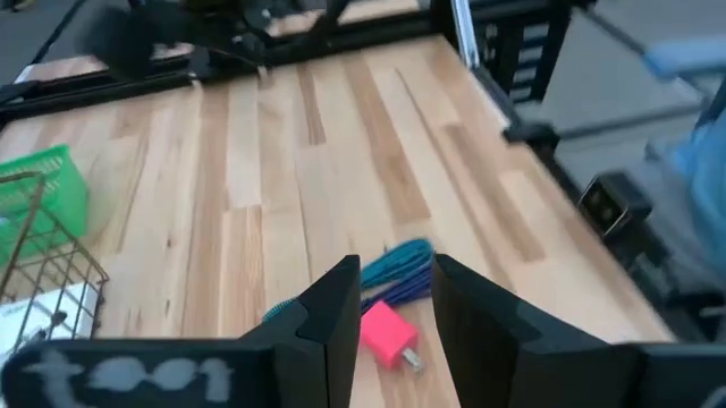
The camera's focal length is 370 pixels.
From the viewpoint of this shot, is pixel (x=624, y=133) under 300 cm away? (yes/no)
Yes.
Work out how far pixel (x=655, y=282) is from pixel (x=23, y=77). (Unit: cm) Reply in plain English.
98.4 cm
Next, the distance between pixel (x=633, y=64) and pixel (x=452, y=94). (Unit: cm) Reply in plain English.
About 216.3 cm apart.
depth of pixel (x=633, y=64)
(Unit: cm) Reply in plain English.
Its depth is about 205.0 cm.
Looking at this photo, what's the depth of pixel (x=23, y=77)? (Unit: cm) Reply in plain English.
Around 65.9 cm.
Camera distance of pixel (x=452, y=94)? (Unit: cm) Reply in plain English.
It's roughly 52.4 cm from the lens.
